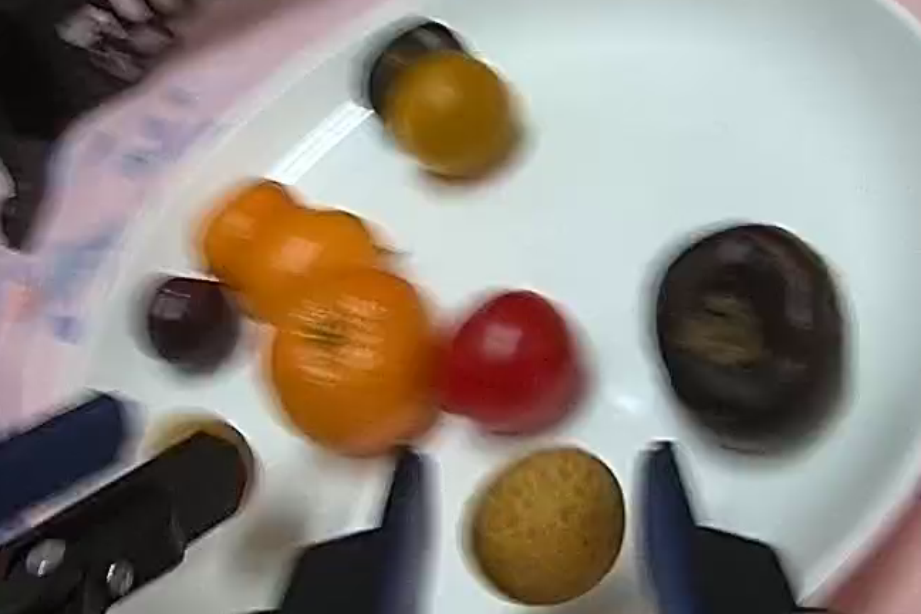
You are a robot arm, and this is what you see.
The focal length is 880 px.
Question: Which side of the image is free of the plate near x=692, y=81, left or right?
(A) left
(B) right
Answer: (A) left

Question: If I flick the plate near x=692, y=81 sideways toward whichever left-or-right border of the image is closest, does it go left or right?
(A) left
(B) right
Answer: (B) right

